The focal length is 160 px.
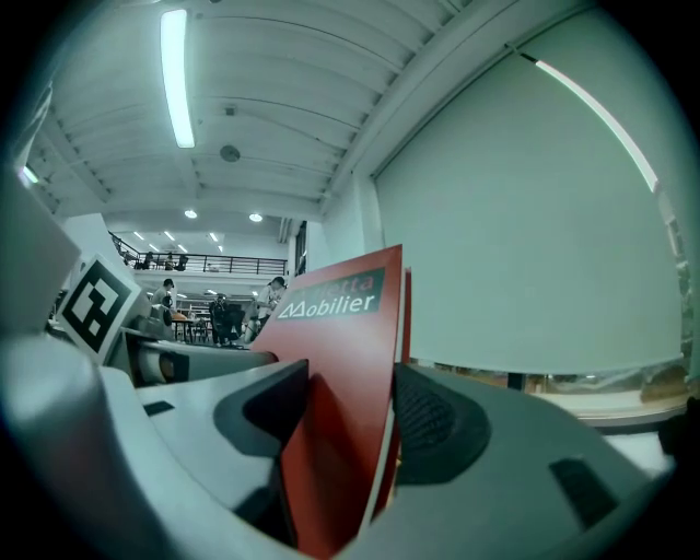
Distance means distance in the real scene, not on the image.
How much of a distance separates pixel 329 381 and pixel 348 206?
73.20 inches

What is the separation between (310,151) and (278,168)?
1.589ft

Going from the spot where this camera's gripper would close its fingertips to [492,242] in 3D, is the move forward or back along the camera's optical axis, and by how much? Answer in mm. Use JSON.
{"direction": "forward", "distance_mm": 565}

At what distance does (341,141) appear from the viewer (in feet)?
4.853

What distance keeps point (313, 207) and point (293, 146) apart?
103.5cm

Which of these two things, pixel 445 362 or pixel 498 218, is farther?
pixel 445 362

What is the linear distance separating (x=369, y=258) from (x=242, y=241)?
7.063 metres

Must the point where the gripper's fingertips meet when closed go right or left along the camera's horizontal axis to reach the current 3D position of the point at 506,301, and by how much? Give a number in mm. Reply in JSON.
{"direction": "right", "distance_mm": 720}

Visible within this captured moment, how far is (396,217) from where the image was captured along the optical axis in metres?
1.327

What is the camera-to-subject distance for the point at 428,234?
40.91 inches

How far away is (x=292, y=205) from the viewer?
2.275 metres

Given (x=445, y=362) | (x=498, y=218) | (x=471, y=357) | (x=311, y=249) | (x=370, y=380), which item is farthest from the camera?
(x=311, y=249)

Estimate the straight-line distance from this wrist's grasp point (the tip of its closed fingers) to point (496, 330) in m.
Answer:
0.897

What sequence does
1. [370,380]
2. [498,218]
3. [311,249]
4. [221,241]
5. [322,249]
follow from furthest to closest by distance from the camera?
1. [221,241]
2. [311,249]
3. [322,249]
4. [498,218]
5. [370,380]

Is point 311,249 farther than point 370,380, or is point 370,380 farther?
point 311,249

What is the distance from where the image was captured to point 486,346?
2.220 ft

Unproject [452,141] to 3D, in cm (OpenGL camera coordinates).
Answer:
(64.9, 93.5, -80.5)

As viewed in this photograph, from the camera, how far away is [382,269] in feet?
0.434

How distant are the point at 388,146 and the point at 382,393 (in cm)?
185.7

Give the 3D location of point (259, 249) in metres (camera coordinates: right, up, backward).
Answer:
(-3.723, 1.236, -5.860)

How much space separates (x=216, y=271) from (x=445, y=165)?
725.0 cm

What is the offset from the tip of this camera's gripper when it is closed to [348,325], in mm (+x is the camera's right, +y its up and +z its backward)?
(2, 22, -9)

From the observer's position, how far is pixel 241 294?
17.654 feet

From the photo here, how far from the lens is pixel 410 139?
3.721ft

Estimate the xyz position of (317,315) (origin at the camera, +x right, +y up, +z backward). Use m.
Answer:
(-0.030, -0.028, -0.130)

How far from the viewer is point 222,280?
5.187m
